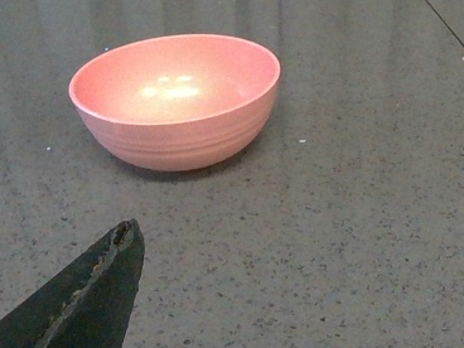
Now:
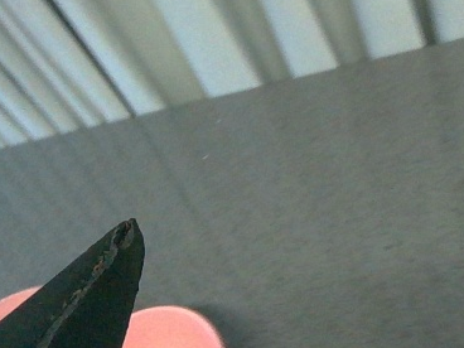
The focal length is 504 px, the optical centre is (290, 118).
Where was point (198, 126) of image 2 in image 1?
[17, 5]
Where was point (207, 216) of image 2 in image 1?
[5, 48]
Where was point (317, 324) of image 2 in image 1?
hidden
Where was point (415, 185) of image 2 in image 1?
hidden
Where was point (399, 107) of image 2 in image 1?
[201, 10]
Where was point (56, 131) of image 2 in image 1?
out of view
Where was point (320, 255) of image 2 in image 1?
hidden
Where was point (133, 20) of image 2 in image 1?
out of view
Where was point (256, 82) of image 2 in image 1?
out of view
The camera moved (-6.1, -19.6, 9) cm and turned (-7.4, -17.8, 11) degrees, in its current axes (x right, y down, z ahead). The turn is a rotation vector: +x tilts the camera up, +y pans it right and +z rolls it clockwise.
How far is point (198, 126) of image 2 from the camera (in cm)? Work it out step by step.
In image 1: (17, 5)
Lens distortion: small
Corrected for the turn = (17, 5) rotated by (7.4, 17.8, -11) degrees = (169, -12)
Disparity in y = -12 − 126 = -138 px
Pixels from centre = -12 − 118 = -130 px
Depth = (focal length × move down − pixels from centre × move ahead) / disparity = (504 × (-19.6) − (-130) × 9) / (-138) = (-9878.4 − (-1170)) / (-138) = -8708.4 / (-138) = 63.1 cm
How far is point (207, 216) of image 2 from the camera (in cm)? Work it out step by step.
In image 1: (5, 48)
Lens distortion: small
Corrected for the turn = (5, 48) rotated by (7.4, 17.8, -11) degrees = (169, 29)
Disparity in y = 29 − 216 = -187 px
Pixels from centre = 29 − 118 = -89 px
Depth = (focal length × move down − pixels from centre × move ahead) / disparity = (504 × (-19.6) − (-89) × 9) / (-187) = (-9878.4 − (-801)) / (-187) = -9077.4 / (-187) = 48.5 cm
